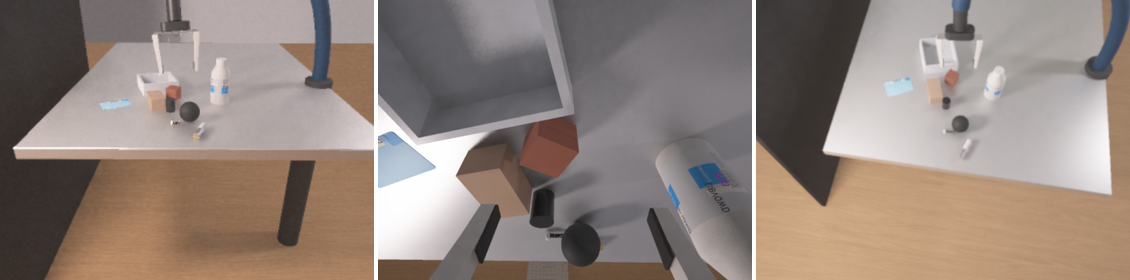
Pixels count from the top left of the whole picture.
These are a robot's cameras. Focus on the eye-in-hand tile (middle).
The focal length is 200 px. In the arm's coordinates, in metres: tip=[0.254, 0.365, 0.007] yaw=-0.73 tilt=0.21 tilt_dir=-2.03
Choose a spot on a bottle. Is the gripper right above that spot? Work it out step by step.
Bottle: pixel (710, 205)
Where the gripper would land: (569, 158)
Offset right in the picture ≈ 0.101 m
Offset up in the picture ≈ -0.018 m
Picture right, in the arm's axes = (cos(yaw), sin(yaw)) = (cos(-0.73), sin(-0.73)) = (0.745, -0.667)
Picture up, in the arm's axes = (-sin(yaw), cos(yaw)) = (0.667, 0.745)
Move = offset right × picture right + offset up × picture up = 0.101 × (0.745, -0.667) + (-0.018) × (0.667, 0.745) = (0.063, -0.081) m
New position = tip + move = (0.254, 0.365) + (0.063, -0.081) = (0.317, 0.284) m
Length of the move = √(0.063² + (-0.081)²) = 0.103 m
Lined up (within 0.02 m)? 0.103 ≥ 0.02, so no
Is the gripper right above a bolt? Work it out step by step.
Bolt: pixel (553, 235)
Where the gripper would land: (569, 158)
Offset right in the picture ≈ -0.025 m
Offset up in the picture ≈ -0.189 m
Picture right, in the arm's axes = (cos(yaw), sin(yaw)) = (cos(-0.73), sin(-0.73)) = (0.745, -0.667)
Picture up, in the arm's axes = (-sin(yaw), cos(yaw)) = (0.667, 0.745)
Move = offset right × picture right + offset up × picture up = -0.025 × (0.745, -0.667) + (-0.189) × (0.667, 0.745) = (-0.145, -0.124) m
New position = tip + move = (0.254, 0.365) + (-0.145, -0.124) = (0.109, 0.241) m
Length of the move = √((-0.145)² + (-0.124)²) = 0.191 m
Lined up (within 0.02 m)? 0.191 ≥ 0.02, so no
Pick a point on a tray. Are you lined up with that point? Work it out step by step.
Tray: pixel (470, 66)
Where the gripper would land: (569, 158)
Offset right in the picture ≈ -0.069 m
Offset up in the picture ≈ 0.063 m
Picture right, in the arm's axes = (cos(yaw), sin(yaw)) = (cos(-0.73), sin(-0.73)) = (0.745, -0.667)
Picture up, in the arm's axes = (-sin(yaw), cos(yaw)) = (0.667, 0.745)
Move = offset right × picture right + offset up × picture up = -0.069 × (0.745, -0.667) + 0.063 × (0.667, 0.745) = (-0.009, 0.093) m
New position = tip + move = (0.254, 0.365) + (-0.009, 0.093) = (0.245, 0.458) m
Length of the move = √((-0.009)² + 0.093²) = 0.093 m
Lined up (within 0.02 m)? 0.093 ≥ 0.02, so no
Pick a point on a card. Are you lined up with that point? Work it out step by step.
Card: pixel (398, 161)
Where the gripper would land: (569, 158)
Offset right in the picture ≈ -0.172 m
Offset up in the picture ≈ -0.030 m
Picture right, in the arm's axes = (cos(yaw), sin(yaw)) = (cos(-0.73), sin(-0.73)) = (0.745, -0.667)
Picture up, in the arm's axes = (-sin(yaw), cos(yaw)) = (0.667, 0.745)
Move = offset right × picture right + offset up × picture up = -0.172 × (0.745, -0.667) + (-0.030) × (0.667, 0.745) = (-0.148, 0.092) m
New position = tip + move = (0.254, 0.365) + (-0.148, 0.092) = (0.106, 0.457) m
Length of the move = √((-0.148)² + 0.092²) = 0.174 m
Lined up (within 0.02 m)? 0.174 ≥ 0.02, so no
